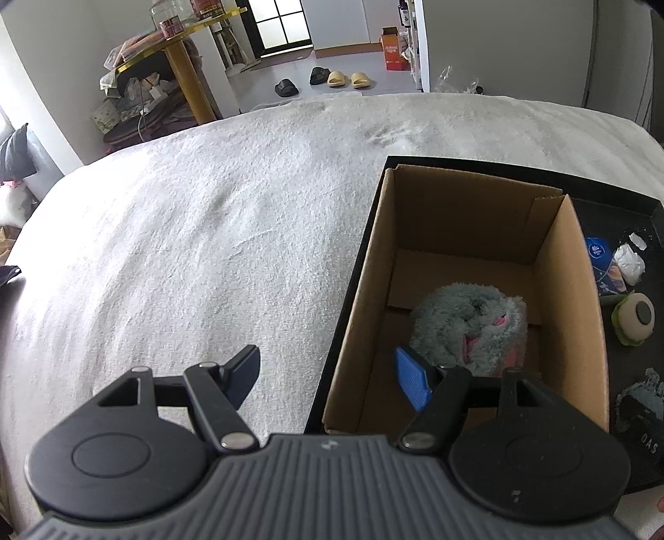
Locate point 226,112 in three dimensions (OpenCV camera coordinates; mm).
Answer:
(-586, -948, 1532)

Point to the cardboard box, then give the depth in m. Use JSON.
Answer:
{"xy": [469, 266], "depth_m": 0.262}

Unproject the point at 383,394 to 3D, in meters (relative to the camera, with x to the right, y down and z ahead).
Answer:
(0.041, 0.087, 0.215)

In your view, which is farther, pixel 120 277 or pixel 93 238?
pixel 93 238

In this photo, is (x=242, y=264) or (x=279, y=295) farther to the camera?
(x=242, y=264)

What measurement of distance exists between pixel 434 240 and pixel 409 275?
0.039 metres

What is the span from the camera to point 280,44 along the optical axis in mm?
2422

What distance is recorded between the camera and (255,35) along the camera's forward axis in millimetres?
2316

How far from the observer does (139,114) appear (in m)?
1.032

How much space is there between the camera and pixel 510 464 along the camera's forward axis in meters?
0.046

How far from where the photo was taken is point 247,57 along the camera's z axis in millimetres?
2445

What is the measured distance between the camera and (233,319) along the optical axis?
0.972 ft

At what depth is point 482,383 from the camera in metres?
0.090

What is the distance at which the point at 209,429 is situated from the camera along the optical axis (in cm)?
6.3

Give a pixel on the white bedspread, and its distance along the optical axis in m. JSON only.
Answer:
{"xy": [186, 232], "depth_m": 0.408}

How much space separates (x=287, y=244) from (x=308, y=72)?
2171 mm

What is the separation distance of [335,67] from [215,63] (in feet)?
3.119

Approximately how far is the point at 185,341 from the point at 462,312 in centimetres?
26.4

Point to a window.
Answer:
(283, 23)

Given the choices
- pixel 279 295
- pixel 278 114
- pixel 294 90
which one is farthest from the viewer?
pixel 294 90
